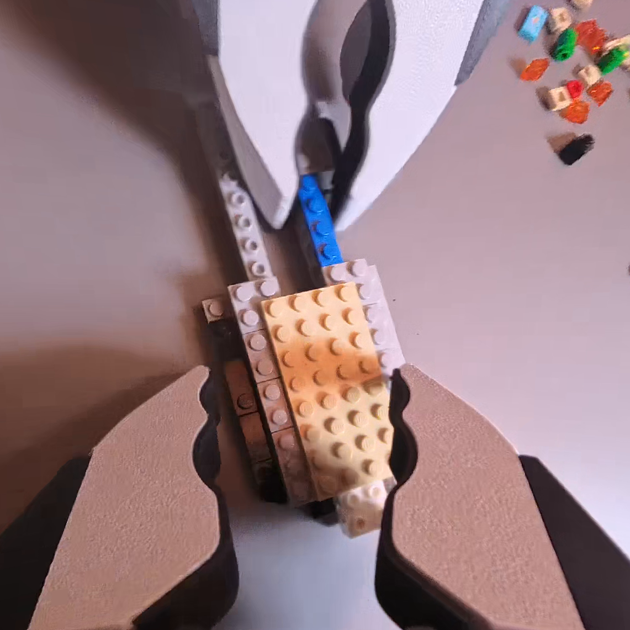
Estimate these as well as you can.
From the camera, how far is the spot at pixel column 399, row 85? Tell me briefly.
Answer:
The camera is 13.9 centimeters from the spot at pixel column 399, row 85.
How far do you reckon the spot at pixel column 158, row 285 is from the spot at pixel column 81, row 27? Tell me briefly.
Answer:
approx 9.5 centimeters
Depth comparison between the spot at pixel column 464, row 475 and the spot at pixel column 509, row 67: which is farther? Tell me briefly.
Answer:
I think the spot at pixel column 509, row 67.
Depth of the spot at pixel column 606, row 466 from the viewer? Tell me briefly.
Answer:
Somewhere near 17.8 centimeters.
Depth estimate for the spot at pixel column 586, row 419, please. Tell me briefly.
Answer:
It's about 18.2 centimeters away.
